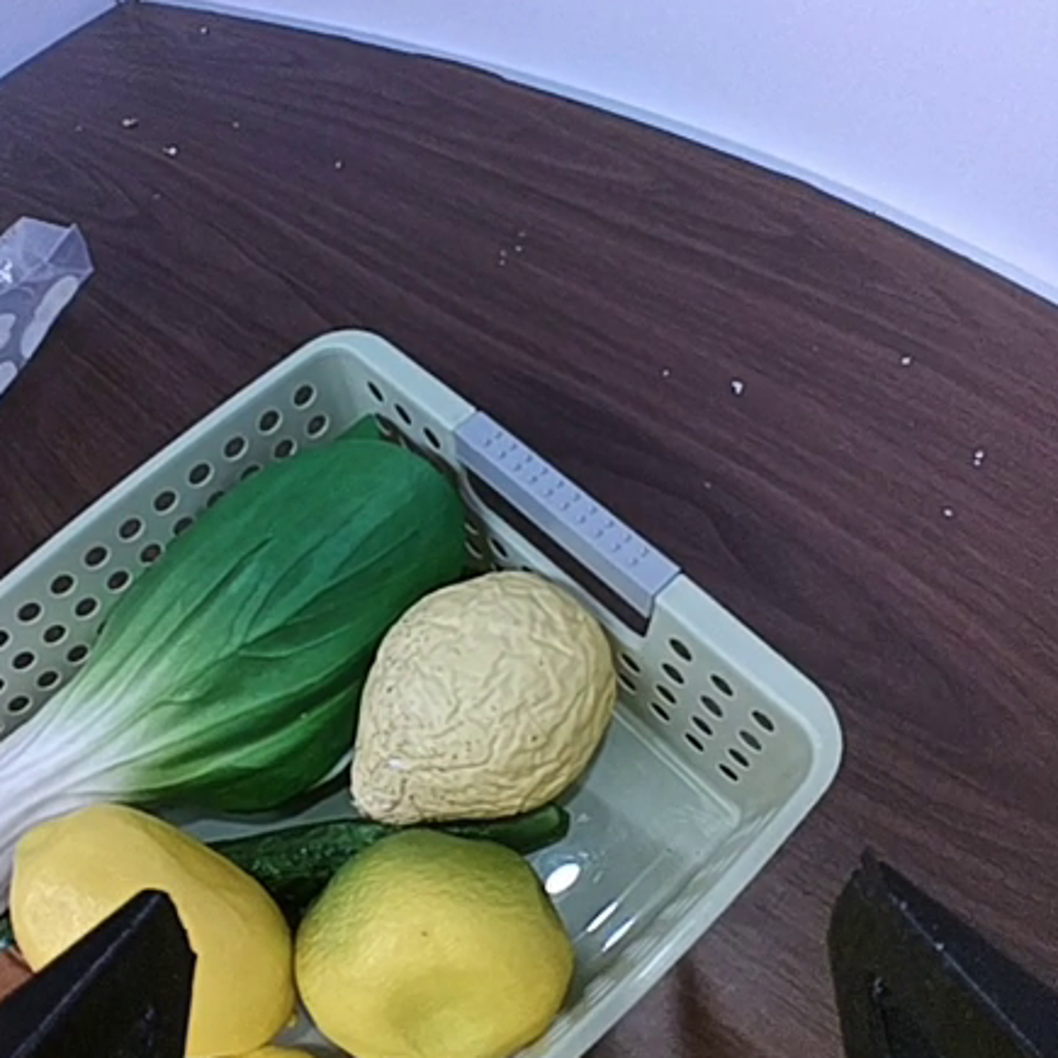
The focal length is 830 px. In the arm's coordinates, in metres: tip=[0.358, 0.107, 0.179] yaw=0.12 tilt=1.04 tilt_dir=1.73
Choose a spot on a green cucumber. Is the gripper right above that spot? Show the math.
Green cucumber: at (290, 862)
Going straight down, the gripper lands at: (544, 964)
Offset right in the picture ~ -0.077 m
Offset up in the picture ~ 0.031 m
Picture right, in the arm's axes = (cos(yaw), sin(yaw)) = (cos(0.12), sin(0.12)) = (0.993, 0.120)
Picture up, in the arm's axes = (-sin(yaw), cos(yaw)) = (-0.120, 0.993)
Move = offset right * picture right + offset up * picture up = -0.077 * (0.993, 0.120) + 0.031 * (-0.120, 0.993) = (-0.080, 0.022) m
New position = tip + move = (0.358, 0.107) + (-0.080, 0.022) = (0.278, 0.129) m
Distance to move = sqrt((-0.080)**2 + 0.022**2) = 0.083 m
Lined up (within 0.02 m)? 0.083 >= 0.02, so no
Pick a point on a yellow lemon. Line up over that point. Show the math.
Yellow lemon: at (431, 952)
Going straight down, the gripper lands at: (544, 964)
Offset right in the picture ~ -0.027 m
Offset up in the picture ~ 0.003 m
Picture right, in the arm's axes = (cos(yaw), sin(yaw)) = (cos(0.12), sin(0.12)) = (0.993, 0.120)
Picture up, in the arm's axes = (-sin(yaw), cos(yaw)) = (-0.120, 0.993)
Move = offset right * picture right + offset up * picture up = -0.027 * (0.993, 0.120) + 0.003 * (-0.120, 0.993) = (-0.027, 0.000) m
New position = tip + move = (0.358, 0.107) + (-0.027, 0.000) = (0.331, 0.107) m
Distance to move = sqrt((-0.027)**2 + 0.000**2) = 0.027 m
Lined up to begin with (within 0.02 m)? 0.027 >= 0.02, so no
